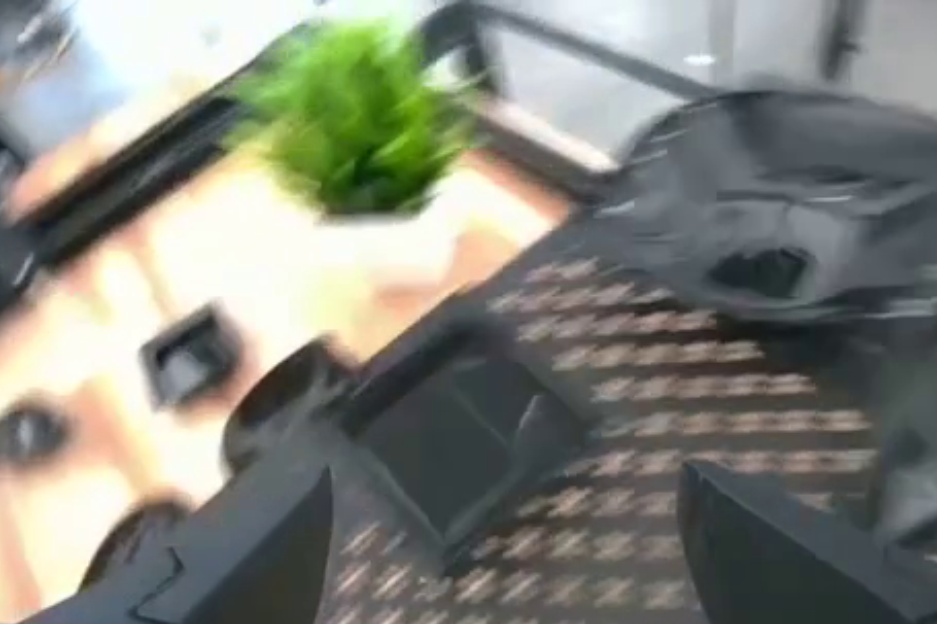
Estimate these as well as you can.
The Euclidean distance from the gripper fingertips to the square plate at (464, 437) is 78mm.
